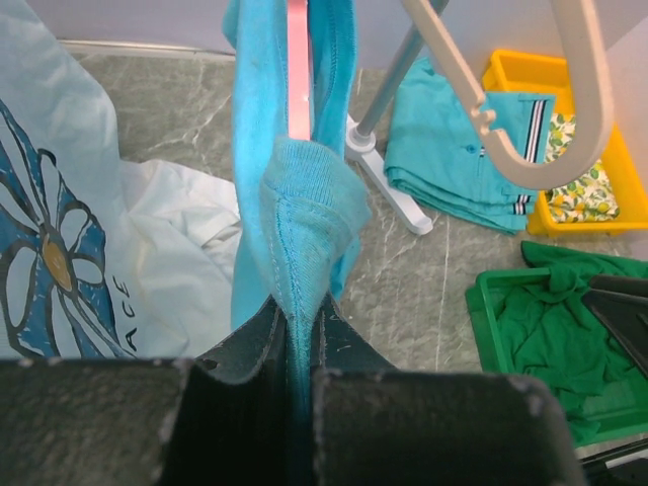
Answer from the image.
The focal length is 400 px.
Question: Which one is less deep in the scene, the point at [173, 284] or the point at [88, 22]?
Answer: The point at [173, 284]

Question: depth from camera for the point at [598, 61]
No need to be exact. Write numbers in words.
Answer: Seven inches

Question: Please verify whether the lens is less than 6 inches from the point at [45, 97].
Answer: Nope

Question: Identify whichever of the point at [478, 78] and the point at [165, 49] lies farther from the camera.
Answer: The point at [478, 78]

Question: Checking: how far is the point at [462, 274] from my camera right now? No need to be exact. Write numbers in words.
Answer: Twenty-five inches

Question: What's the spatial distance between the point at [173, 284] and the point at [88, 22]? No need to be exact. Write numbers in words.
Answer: Seventeen inches

